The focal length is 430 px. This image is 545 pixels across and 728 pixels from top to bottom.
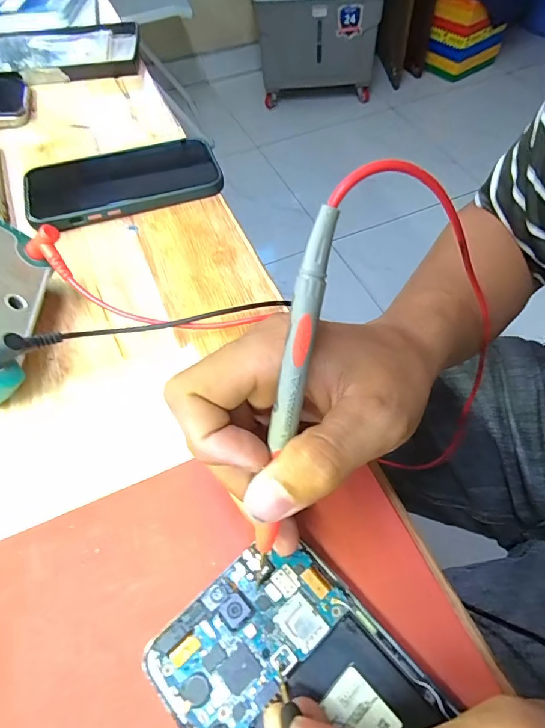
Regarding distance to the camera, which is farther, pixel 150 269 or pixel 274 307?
pixel 150 269

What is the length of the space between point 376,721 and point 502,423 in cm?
30.8

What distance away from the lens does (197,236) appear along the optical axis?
1.069ft

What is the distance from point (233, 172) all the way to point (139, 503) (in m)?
1.678

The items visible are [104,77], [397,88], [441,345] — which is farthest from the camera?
[397,88]

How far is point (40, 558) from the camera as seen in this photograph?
0.197 meters

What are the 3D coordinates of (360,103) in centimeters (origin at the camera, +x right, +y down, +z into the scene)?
(38.6, -110.8, 186.4)

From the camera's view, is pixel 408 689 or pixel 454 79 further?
pixel 454 79

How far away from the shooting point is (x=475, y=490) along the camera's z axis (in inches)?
15.83

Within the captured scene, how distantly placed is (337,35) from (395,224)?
2.657 ft

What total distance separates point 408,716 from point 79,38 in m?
0.671

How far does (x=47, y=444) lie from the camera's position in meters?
0.243

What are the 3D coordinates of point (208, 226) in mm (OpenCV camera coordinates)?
(-47, -103, 332)

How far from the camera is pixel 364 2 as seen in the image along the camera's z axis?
155.2cm

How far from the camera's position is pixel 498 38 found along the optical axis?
6.123 ft

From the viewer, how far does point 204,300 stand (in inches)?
11.29

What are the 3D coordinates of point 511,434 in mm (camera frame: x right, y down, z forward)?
(225, 67, 389)

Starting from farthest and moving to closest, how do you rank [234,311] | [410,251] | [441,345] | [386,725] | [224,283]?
1. [410,251]
2. [224,283]
3. [234,311]
4. [441,345]
5. [386,725]

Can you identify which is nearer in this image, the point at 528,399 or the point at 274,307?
the point at 274,307

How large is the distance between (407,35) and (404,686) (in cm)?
225.5

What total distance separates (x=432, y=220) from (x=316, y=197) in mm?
651

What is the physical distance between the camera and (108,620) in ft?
0.594

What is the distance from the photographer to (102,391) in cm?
25.9
